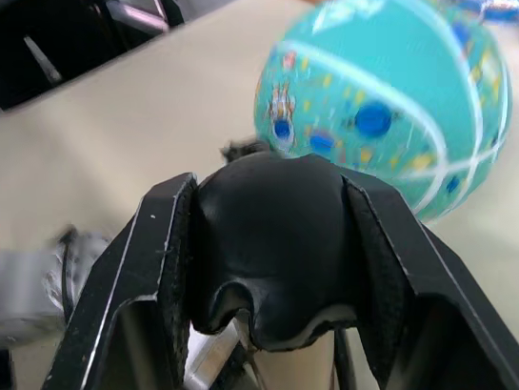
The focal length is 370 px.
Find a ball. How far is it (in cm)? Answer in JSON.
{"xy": [388, 84], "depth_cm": 20.1}
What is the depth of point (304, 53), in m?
0.23
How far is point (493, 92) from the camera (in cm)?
20.7
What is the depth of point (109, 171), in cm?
45.1
